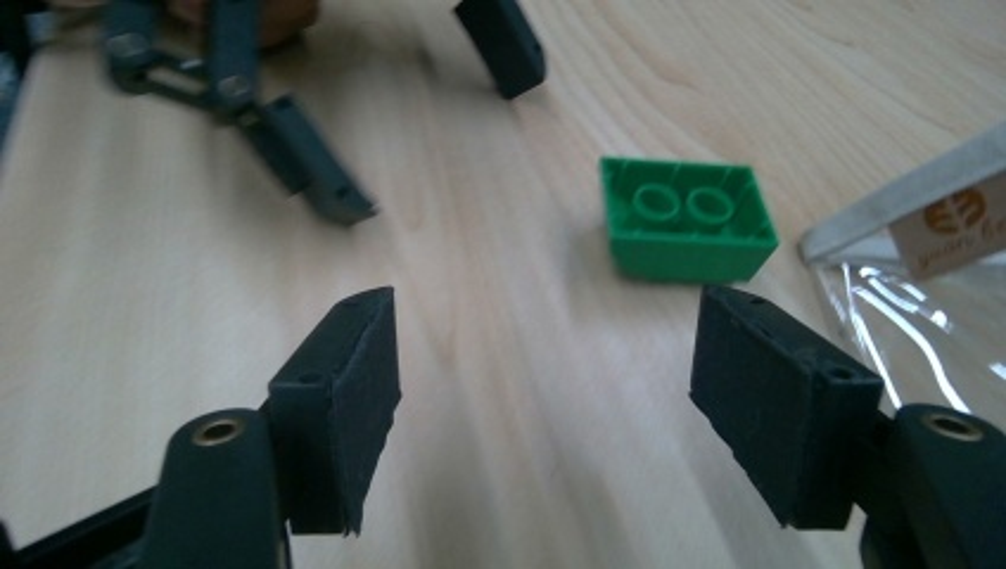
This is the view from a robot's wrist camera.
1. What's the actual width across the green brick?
About 1.8 in.
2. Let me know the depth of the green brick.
Maybe 5.8 in.
